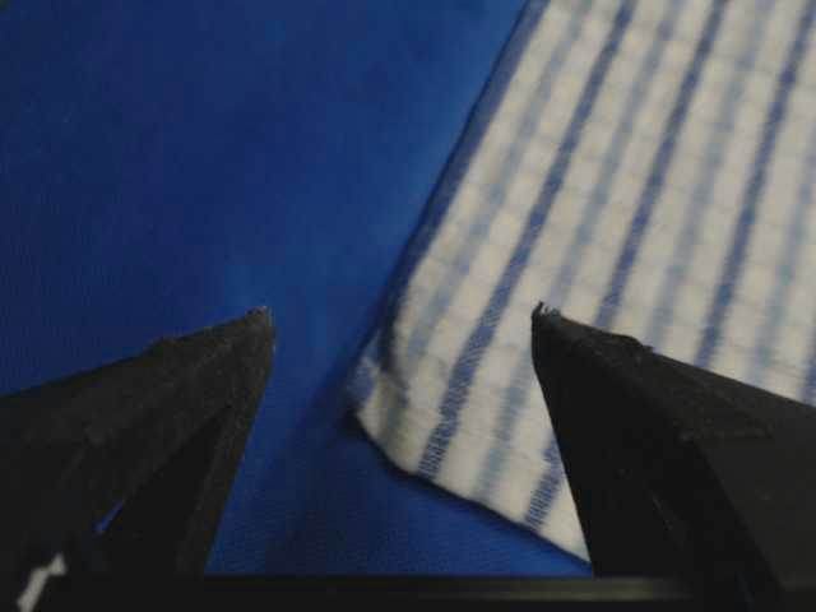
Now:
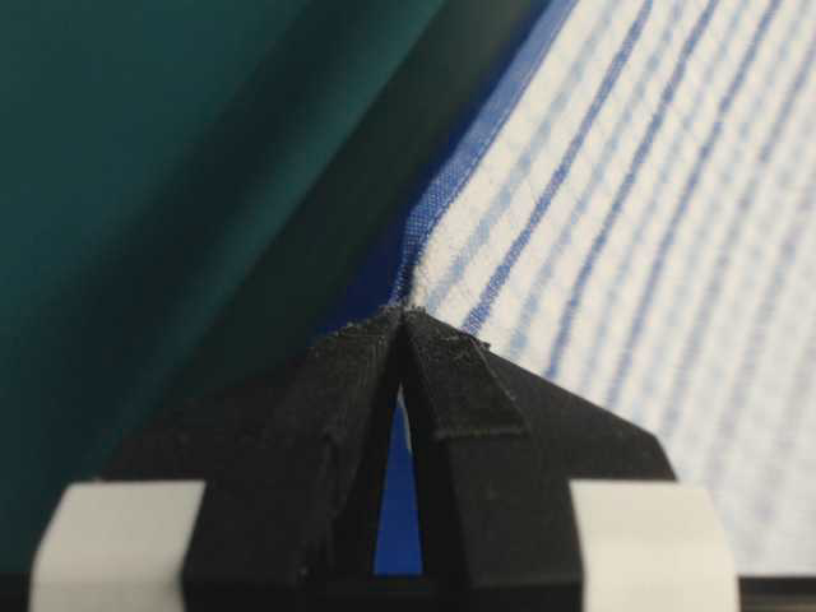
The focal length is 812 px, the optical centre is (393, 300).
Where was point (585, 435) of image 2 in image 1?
on the gripper
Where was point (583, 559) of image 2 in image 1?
on the gripper
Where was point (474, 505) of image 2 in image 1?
on the gripper
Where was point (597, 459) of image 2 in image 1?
on the gripper
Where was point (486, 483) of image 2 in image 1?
on the gripper
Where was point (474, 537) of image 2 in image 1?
on the gripper
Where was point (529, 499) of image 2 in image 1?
on the gripper
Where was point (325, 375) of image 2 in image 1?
on the gripper
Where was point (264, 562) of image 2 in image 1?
on the gripper
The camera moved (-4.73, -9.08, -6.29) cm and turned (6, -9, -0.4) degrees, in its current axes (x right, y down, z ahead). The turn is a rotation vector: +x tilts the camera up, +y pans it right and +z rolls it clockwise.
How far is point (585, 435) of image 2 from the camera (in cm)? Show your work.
Match in image 1: it moves with the camera, so can't triangulate
Depth by eye ≈ 9.3 cm
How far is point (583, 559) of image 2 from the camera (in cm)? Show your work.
Match in image 1: it moves with the camera, so can't triangulate
Depth by eye ≈ 7.5 cm
